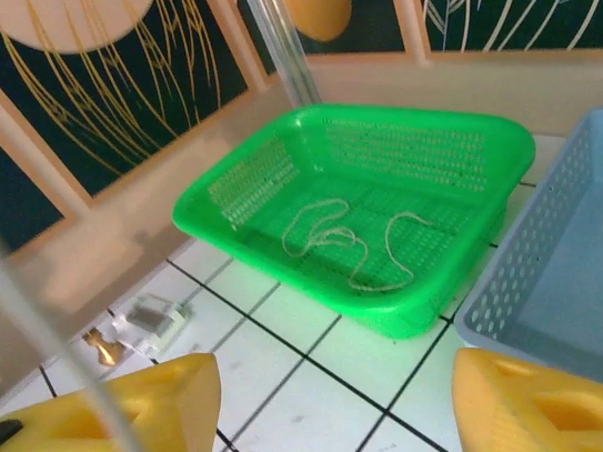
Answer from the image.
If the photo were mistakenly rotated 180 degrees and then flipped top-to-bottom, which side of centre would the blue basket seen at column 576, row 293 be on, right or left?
left
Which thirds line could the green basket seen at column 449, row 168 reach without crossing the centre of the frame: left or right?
right
